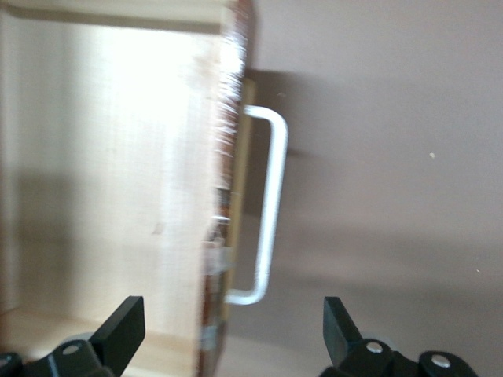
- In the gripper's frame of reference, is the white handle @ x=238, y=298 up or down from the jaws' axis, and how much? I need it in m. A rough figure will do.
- down 0.04 metres
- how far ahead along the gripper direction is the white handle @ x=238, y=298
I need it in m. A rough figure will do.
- about 0.09 metres
